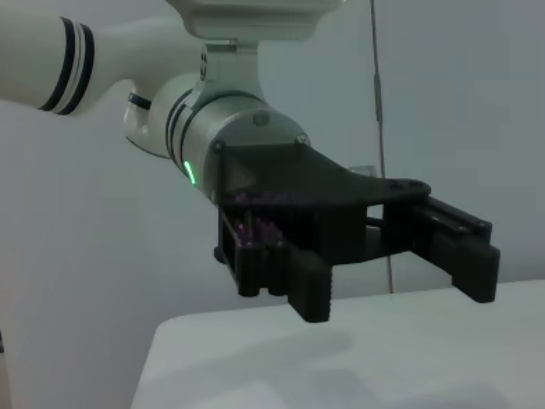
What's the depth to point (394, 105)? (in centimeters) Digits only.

76.0

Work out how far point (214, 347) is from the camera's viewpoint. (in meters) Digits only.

0.719

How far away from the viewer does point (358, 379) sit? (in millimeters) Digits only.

636

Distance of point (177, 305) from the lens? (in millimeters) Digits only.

818

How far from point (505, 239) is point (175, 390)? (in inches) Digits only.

13.8

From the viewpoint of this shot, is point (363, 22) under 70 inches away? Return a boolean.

True

